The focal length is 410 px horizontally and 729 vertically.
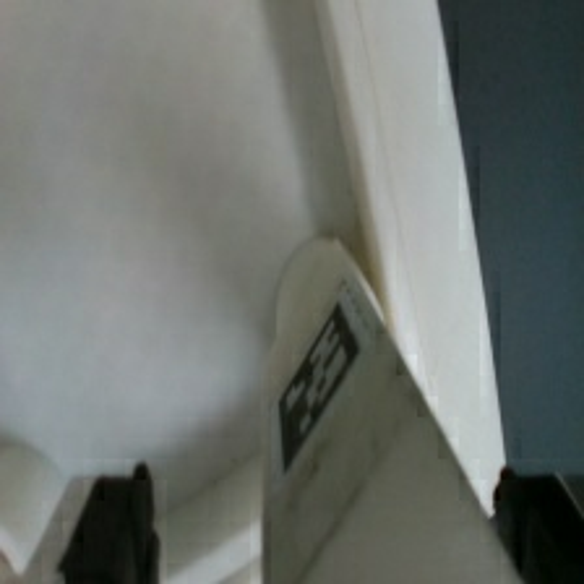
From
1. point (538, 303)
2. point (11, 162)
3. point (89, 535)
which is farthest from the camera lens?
point (538, 303)

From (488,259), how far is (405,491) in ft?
0.367

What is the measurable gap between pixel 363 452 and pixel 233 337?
8.9 cm

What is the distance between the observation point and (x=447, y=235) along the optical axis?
12.0 centimetres

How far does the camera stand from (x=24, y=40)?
0.421 feet

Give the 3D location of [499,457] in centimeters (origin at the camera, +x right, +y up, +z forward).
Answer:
(6.5, -3.1, 13.2)

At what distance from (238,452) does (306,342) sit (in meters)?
0.058

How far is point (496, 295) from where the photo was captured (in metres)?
0.155

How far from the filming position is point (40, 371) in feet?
0.467

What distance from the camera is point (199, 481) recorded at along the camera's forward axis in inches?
6.02

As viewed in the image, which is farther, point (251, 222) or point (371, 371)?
point (251, 222)

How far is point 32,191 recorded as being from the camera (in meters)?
0.134

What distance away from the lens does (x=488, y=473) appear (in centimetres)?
13.2

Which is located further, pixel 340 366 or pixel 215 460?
pixel 215 460

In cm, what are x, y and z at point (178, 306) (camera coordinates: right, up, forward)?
(-4.1, -0.4, 14.3)

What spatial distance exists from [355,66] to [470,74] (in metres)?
0.055

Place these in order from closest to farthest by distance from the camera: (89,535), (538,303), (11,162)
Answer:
1. (89,535)
2. (11,162)
3. (538,303)

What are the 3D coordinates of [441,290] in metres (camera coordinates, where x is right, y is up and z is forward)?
(0.043, -0.001, 0.122)

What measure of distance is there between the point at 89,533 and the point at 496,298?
0.141 meters

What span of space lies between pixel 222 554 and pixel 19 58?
0.355ft

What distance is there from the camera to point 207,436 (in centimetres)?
15.1

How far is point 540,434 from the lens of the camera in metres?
0.165

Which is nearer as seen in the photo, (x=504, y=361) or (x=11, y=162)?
(x=11, y=162)
